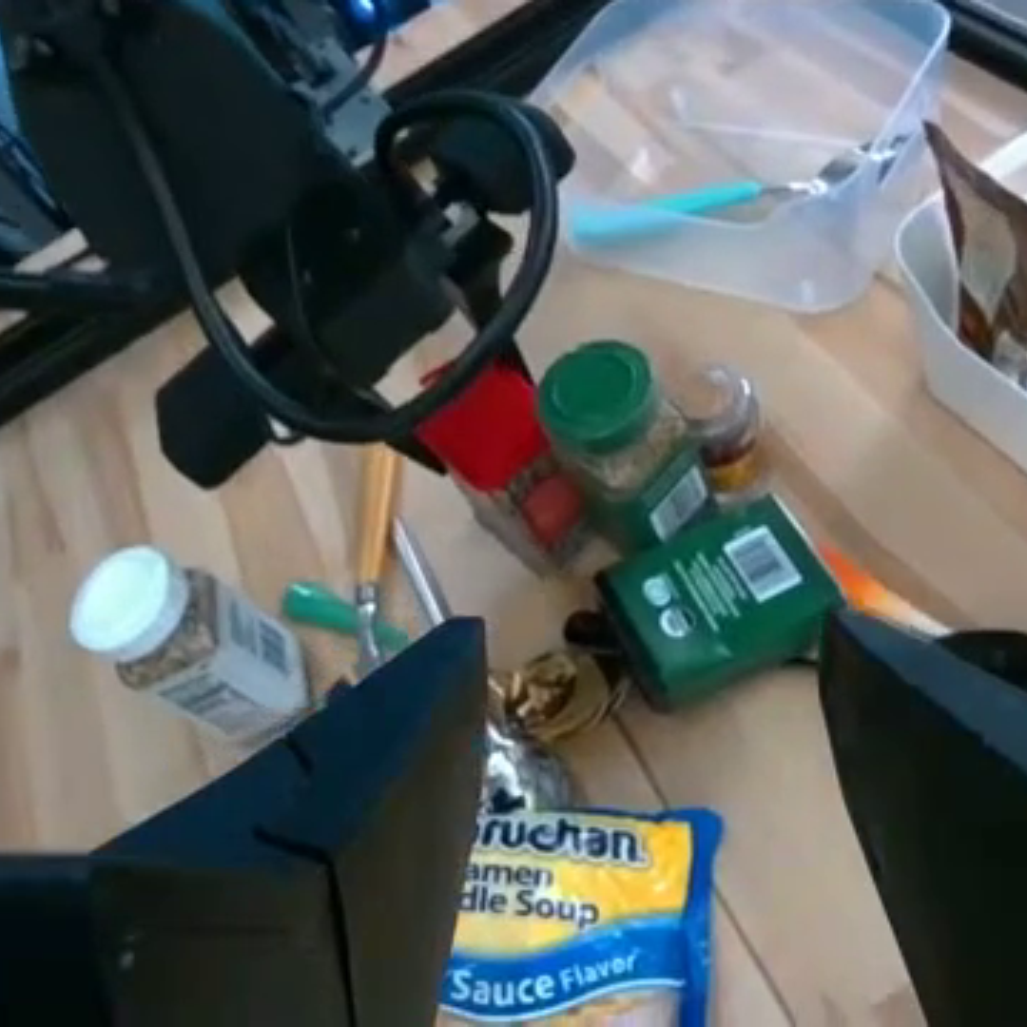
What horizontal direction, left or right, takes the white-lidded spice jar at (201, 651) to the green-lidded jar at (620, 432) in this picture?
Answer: right
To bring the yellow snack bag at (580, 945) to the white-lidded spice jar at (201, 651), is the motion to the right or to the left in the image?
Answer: left
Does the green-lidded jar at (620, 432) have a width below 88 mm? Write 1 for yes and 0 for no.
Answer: 1
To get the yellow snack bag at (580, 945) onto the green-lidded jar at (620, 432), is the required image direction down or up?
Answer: up
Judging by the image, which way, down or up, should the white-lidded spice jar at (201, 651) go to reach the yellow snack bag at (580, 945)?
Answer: down
